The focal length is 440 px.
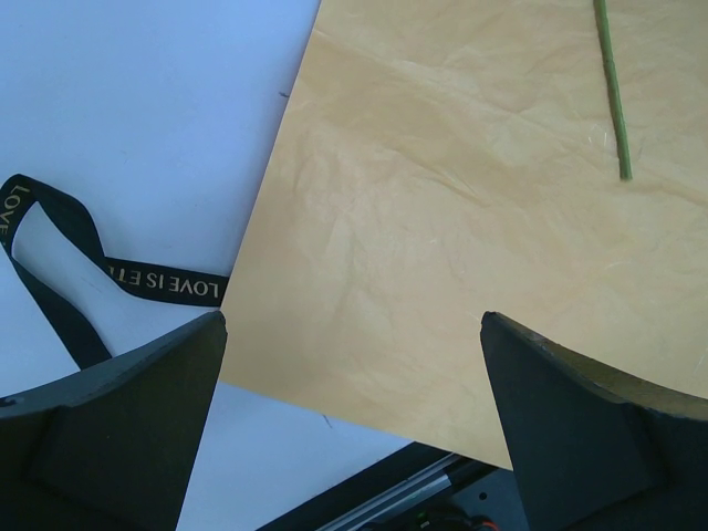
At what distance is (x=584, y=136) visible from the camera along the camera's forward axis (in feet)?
1.04

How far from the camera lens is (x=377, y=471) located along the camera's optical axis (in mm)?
331

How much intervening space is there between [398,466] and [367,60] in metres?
0.30

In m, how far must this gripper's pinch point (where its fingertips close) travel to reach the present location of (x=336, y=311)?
0.16

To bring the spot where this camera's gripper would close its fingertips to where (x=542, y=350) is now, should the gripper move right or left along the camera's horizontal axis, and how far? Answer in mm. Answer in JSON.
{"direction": "right", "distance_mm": 47}

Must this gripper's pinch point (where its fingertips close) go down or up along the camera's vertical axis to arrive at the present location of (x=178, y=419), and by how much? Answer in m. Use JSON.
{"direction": "down", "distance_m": 0.021}

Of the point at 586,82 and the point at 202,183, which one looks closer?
the point at 202,183

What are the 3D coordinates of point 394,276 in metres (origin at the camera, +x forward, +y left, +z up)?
(0.309, -0.027, -0.003)

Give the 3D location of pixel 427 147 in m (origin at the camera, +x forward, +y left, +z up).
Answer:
(0.303, -0.050, 0.087)

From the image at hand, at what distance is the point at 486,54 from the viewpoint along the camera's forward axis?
0.30 meters

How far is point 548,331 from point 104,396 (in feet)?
1.04

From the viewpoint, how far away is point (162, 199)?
11.42 inches

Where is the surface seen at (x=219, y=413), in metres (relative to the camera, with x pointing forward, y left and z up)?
(0.311, 0.098, -0.101)

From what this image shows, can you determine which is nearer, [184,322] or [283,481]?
[184,322]

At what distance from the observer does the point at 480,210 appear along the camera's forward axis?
1.026 ft

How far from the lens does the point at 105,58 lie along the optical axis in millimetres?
276

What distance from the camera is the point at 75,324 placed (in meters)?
0.29

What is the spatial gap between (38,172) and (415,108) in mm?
254

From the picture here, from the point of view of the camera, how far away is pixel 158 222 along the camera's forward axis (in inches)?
11.48

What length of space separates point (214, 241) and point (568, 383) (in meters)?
0.26

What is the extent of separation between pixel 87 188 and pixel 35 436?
26.9 centimetres

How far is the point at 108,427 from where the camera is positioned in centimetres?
8.0

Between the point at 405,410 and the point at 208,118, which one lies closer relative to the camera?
the point at 208,118

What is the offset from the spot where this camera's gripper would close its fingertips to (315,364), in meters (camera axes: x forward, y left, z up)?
(0.161, 0.027, -0.049)

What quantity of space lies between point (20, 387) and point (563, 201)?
40.6 centimetres
